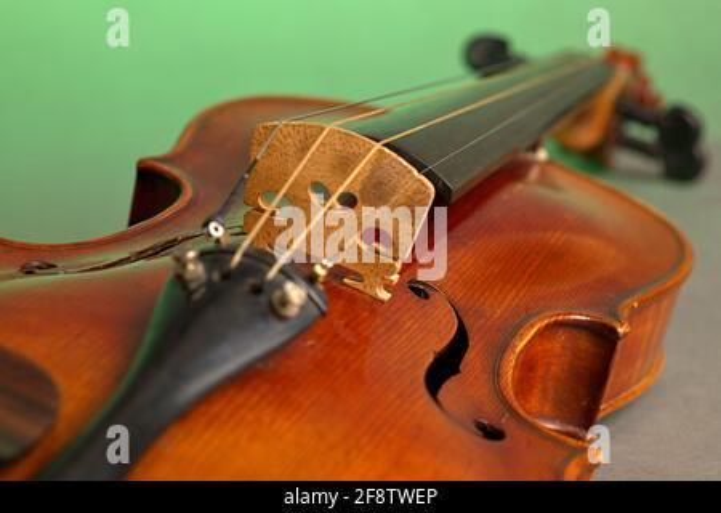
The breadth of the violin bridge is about 4.4 cm.
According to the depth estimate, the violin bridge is 33.0 cm from the camera.
